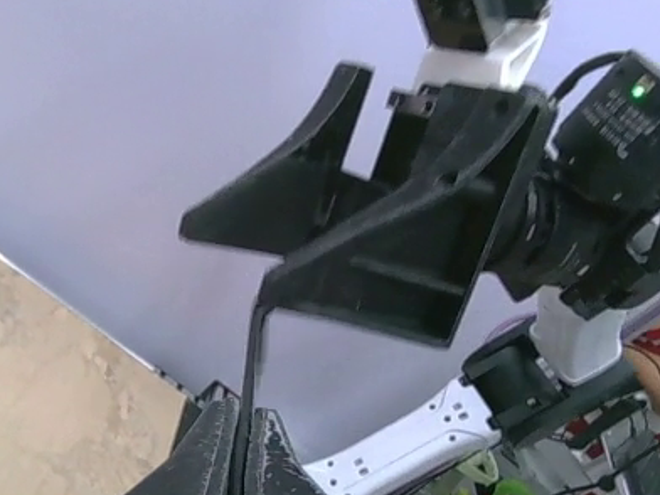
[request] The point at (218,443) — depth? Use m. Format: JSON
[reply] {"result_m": 0.111}
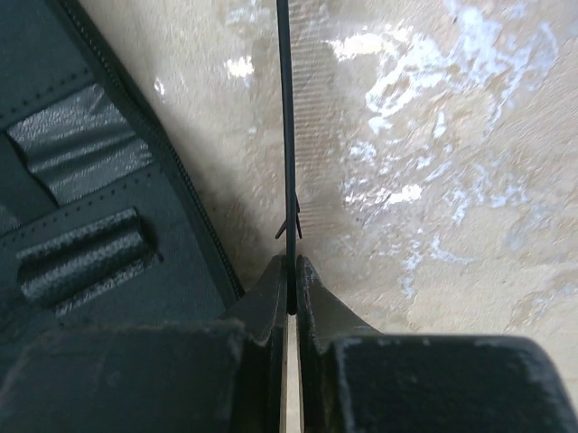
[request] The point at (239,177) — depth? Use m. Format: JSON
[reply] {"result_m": 0.139}
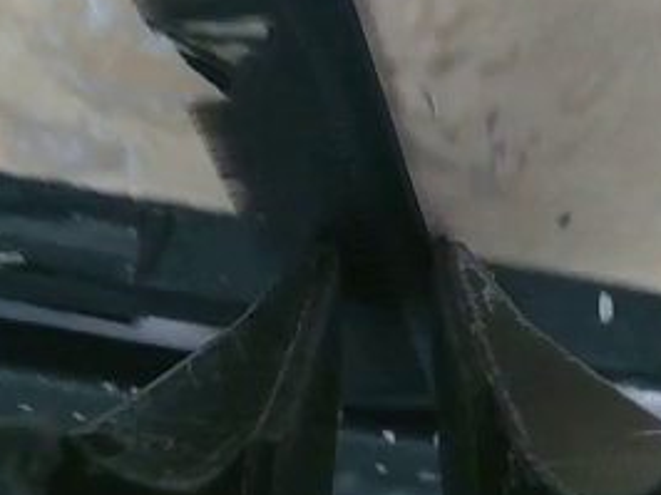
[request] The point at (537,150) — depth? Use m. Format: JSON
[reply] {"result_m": 0.135}
